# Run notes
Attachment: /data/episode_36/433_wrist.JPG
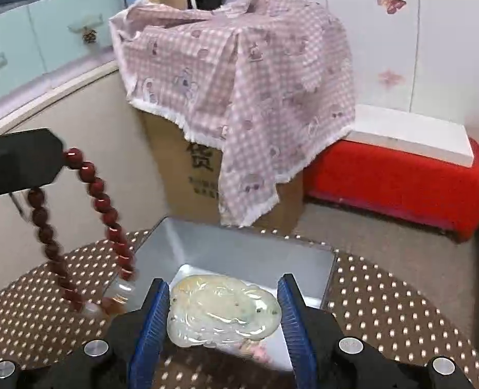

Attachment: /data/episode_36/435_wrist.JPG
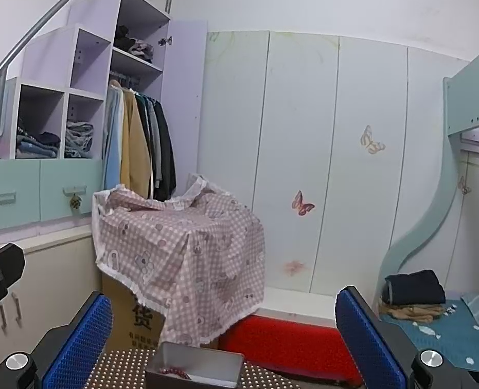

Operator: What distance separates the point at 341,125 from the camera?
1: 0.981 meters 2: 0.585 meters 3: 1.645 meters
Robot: 3
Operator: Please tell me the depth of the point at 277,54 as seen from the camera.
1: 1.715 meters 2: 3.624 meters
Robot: 1
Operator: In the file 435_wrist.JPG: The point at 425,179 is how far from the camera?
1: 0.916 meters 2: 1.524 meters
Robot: 2
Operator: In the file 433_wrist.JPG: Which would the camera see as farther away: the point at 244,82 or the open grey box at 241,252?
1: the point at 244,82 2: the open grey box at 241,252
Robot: 1
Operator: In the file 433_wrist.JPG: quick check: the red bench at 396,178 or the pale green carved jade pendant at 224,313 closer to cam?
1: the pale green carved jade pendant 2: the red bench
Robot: 1
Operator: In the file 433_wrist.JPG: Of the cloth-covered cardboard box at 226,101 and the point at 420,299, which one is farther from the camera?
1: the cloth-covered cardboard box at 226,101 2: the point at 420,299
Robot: 1
